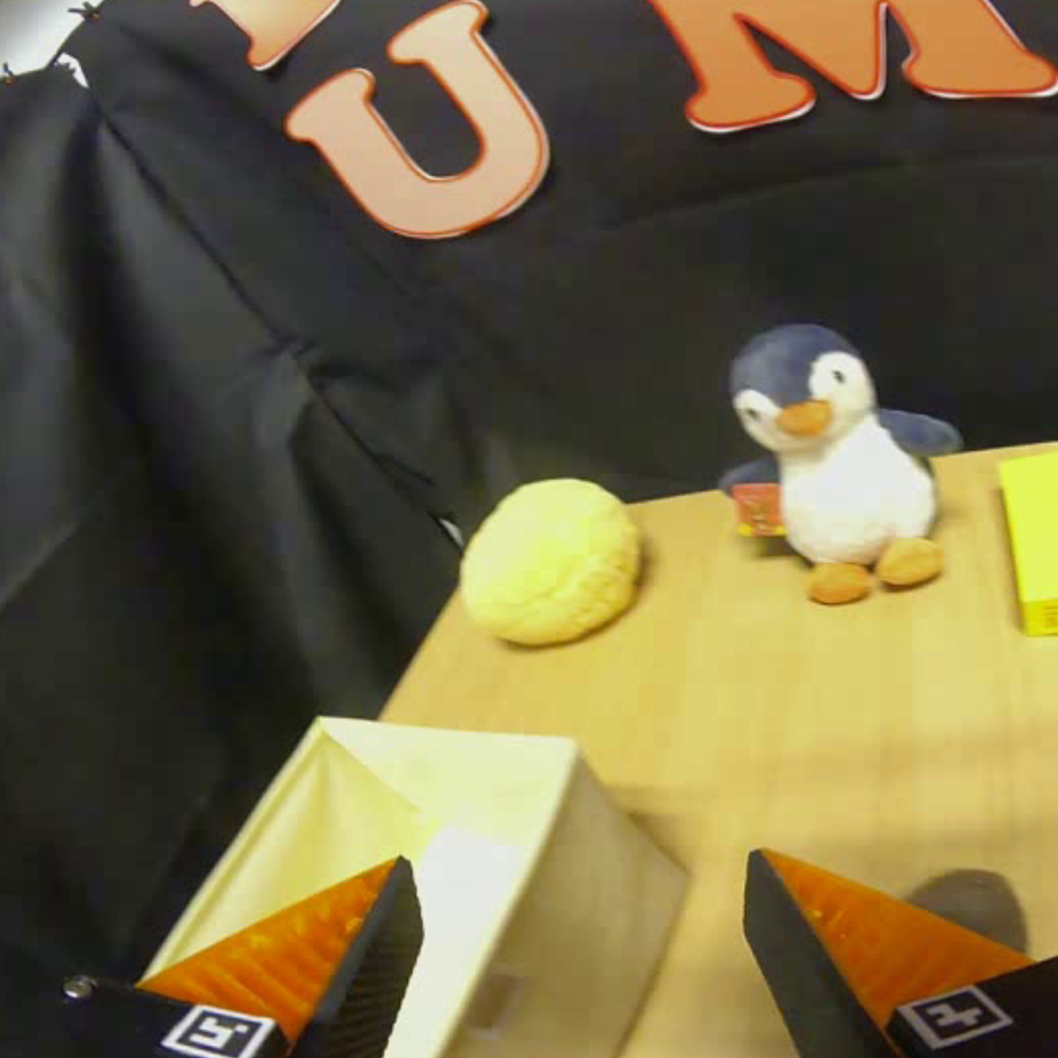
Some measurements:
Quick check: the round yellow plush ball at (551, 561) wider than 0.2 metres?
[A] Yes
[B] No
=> B
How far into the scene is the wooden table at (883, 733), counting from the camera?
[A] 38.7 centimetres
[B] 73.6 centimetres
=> A
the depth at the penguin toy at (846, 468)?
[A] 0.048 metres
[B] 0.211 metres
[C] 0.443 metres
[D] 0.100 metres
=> C
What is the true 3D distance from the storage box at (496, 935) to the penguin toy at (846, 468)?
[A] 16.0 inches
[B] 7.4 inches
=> A
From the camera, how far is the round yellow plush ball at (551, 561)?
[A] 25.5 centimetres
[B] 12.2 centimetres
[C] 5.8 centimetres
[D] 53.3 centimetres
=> D
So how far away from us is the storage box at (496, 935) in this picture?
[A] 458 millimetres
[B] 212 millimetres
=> B
